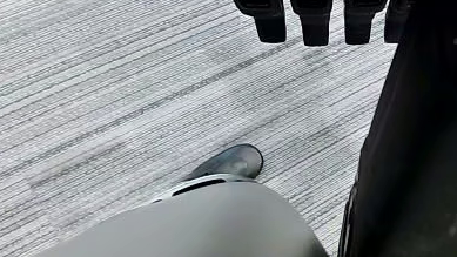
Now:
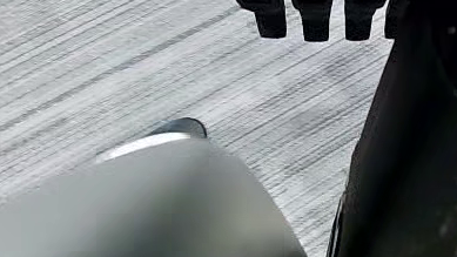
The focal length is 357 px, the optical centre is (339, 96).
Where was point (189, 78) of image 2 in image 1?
[248, 106]
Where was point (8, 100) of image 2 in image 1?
[61, 122]
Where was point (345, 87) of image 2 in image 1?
hidden
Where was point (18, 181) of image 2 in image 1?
[68, 207]
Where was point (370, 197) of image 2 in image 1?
on the gripper
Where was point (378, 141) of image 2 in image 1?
on the gripper
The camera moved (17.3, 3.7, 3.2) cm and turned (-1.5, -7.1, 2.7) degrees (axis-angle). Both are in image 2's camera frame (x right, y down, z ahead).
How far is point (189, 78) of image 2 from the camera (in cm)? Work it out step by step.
Same point in image 1: (248, 106)
Lens distortion: small
Corrected for the turn = (248, 106) rotated by (1.5, 7.1, -2.7) degrees = (294, 100)
Shift in x = 294 - 189 = 105 px
Pixels from centre = 294 - 339 = -45 px
Depth = (focal length * move right - pixels from centre * move ahead) / shift = (357 * 17.3 - (-45) * 3.2) / 105 = (6176.1 - (-144)) / 105 = 6320.1 / 105 = 60.2 cm
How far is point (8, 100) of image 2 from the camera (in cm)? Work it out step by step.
Same point in image 1: (61, 122)
Lens distortion: small
Corrected for the turn = (61, 122) rotated by (1.5, 7.1, -2.7) degrees = (128, 122)
Shift in x = 128 - 8 = 120 px
Pixels from centre = 128 - 339 = -211 px
Depth = (focal length * move right - pixels from centre * move ahead) / shift = (357 * 17.3 - (-211) * 3.2) / 120 = (6176.1 - (-675.2)) / 120 = 6851.3 / 120 = 57.1 cm
